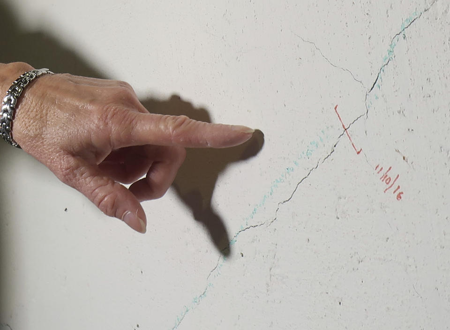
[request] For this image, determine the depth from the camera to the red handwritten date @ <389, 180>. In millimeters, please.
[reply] Close to 502 mm.
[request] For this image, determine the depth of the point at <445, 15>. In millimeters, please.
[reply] Close to 471 mm.
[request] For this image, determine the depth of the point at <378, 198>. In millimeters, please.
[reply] Close to 507 mm.
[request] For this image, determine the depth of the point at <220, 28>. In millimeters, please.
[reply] Close to 584 mm.
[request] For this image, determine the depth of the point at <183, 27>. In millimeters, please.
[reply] Close to 610 mm.
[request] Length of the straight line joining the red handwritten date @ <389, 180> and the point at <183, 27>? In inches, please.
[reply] ~9.3 in
